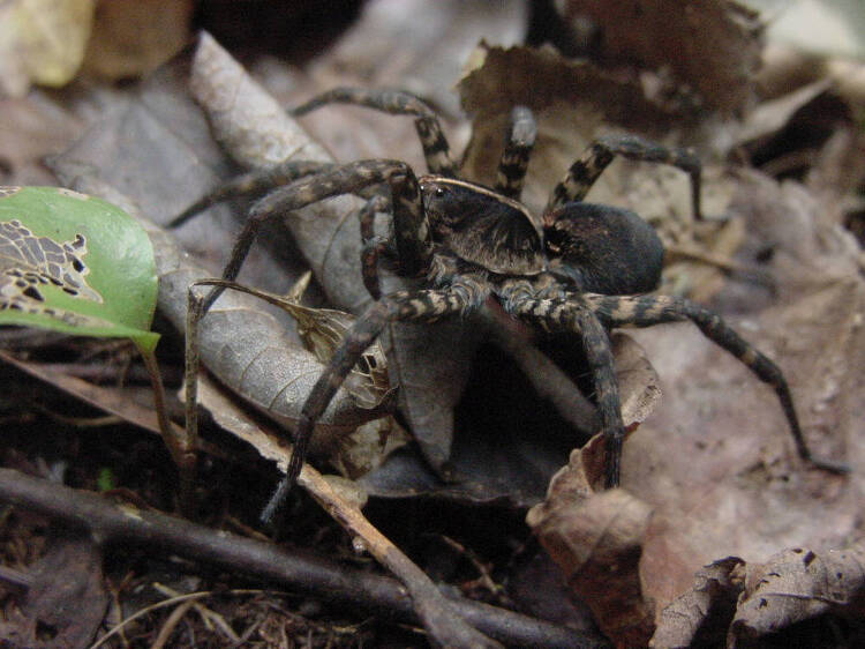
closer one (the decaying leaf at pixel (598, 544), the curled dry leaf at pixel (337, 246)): decaying leaf
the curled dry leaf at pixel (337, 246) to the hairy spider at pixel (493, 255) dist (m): 0.016
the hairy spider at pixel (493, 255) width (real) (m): 0.048
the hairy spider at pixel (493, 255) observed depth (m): 0.102
